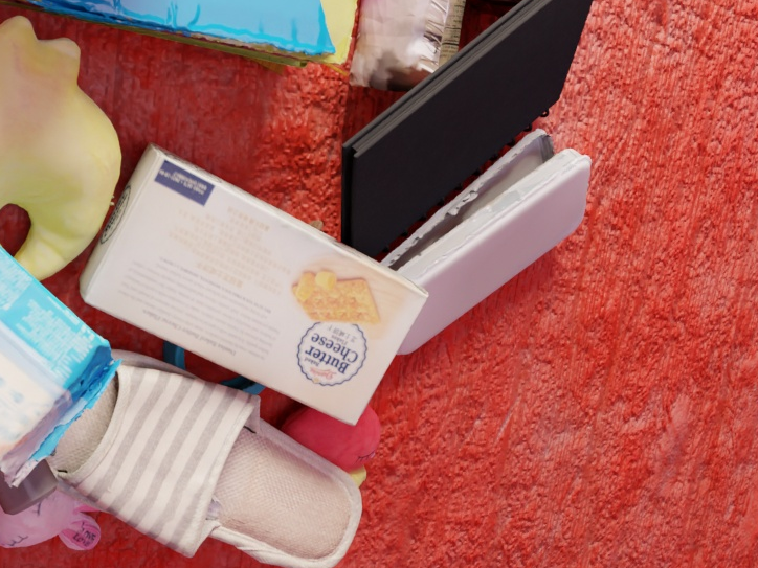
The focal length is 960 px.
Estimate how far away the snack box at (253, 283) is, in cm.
63.1
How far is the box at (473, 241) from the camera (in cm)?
75.0
